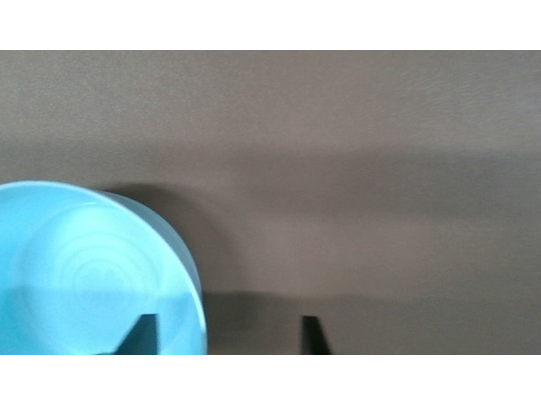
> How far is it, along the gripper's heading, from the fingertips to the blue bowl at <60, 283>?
1.7 cm ahead.
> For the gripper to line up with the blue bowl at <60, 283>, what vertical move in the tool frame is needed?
Nudge it 1.7 cm up.
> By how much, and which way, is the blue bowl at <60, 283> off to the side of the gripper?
Roughly 8.2 cm to the left for the blue bowl at <60, 283>.
